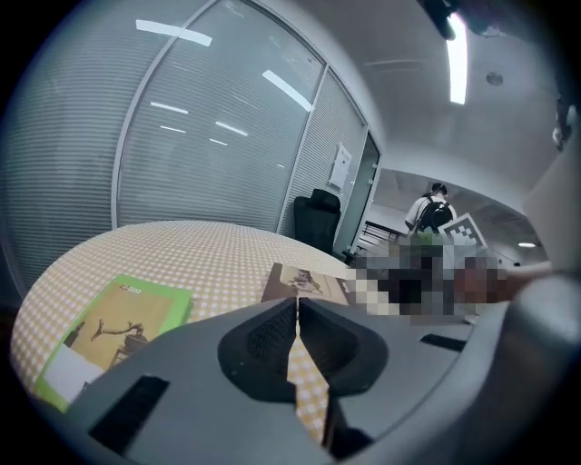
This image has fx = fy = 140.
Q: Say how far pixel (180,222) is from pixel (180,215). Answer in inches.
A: Approx. 5 inches
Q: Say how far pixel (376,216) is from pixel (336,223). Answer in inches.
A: Approx. 95 inches
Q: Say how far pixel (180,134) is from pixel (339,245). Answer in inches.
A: Approx. 103 inches
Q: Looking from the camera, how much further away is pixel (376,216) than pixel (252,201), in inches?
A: Approx. 84 inches
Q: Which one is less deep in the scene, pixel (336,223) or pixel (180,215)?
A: Pixel (180,215)
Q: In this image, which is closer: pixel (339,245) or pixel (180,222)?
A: Pixel (180,222)
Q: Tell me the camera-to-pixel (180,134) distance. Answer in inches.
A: Approx. 19 inches
